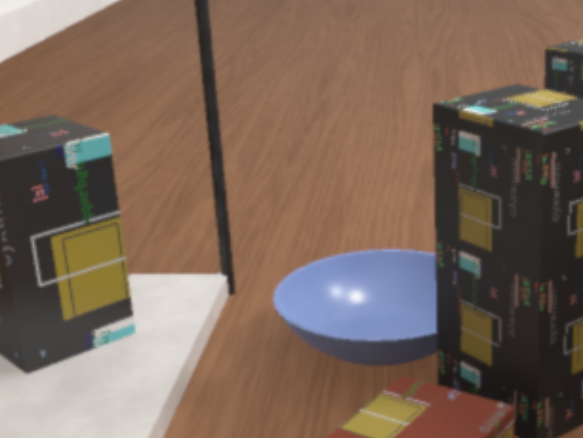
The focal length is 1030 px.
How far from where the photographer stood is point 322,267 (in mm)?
730

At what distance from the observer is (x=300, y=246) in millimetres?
862

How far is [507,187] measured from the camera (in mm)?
524

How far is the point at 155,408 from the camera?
0.600m

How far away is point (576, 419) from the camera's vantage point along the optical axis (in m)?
0.568

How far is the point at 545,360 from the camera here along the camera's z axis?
1.770 feet

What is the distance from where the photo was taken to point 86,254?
65.7 cm

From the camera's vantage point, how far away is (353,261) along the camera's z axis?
0.739 meters

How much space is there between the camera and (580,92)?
69.0cm
